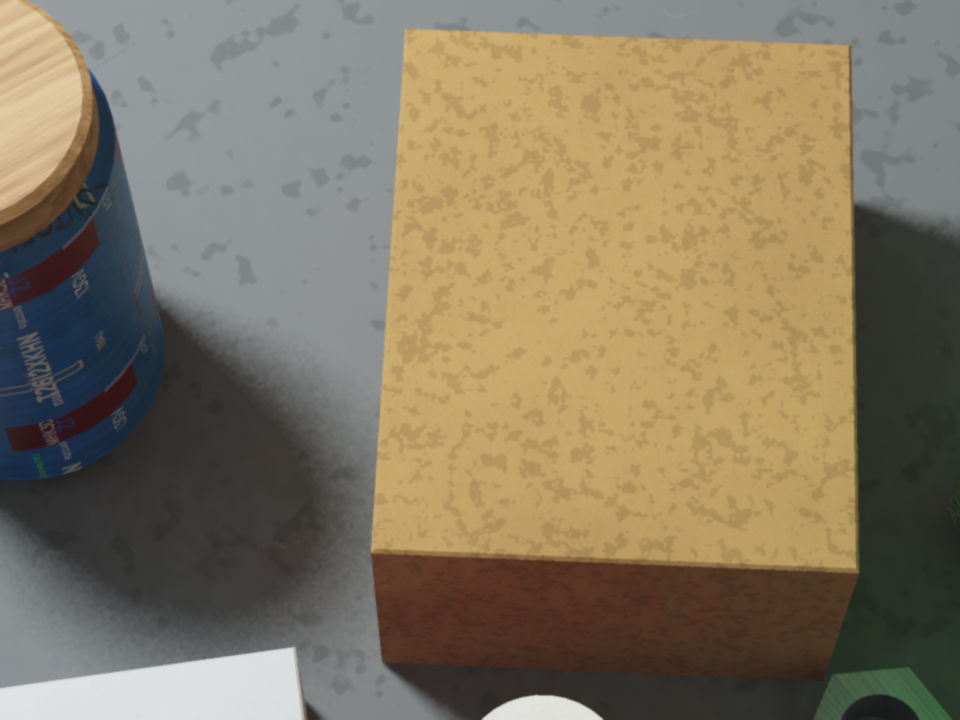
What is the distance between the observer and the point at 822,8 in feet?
2.53

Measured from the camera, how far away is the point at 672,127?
0.67m

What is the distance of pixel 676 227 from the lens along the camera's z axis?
2.156ft

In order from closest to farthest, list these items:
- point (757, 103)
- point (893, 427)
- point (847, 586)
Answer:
point (847, 586)
point (757, 103)
point (893, 427)

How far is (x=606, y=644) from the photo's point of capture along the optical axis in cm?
67.0

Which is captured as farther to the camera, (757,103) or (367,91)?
(367,91)

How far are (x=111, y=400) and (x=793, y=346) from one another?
169 millimetres

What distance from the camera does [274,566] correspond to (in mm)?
701

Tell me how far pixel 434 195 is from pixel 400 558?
3.57 inches

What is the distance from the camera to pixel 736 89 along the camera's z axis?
26.51 inches

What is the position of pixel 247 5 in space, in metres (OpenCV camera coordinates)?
(-0.064, -0.098, 0.772)

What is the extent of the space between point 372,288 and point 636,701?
0.431ft

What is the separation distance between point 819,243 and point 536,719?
196 mm

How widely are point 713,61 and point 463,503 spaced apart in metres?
0.13

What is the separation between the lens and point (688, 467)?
631 millimetres

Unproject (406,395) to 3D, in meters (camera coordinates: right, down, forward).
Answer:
(-0.017, 0.008, 0.639)

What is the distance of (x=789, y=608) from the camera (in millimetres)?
643

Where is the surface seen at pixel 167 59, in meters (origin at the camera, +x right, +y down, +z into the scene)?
(-0.085, -0.082, 0.765)

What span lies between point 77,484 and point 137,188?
0.09 metres

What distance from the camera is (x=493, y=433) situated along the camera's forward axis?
63.5 centimetres

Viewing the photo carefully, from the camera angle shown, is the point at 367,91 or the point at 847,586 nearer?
the point at 847,586

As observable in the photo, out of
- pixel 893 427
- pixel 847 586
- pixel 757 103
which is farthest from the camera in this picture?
pixel 893 427
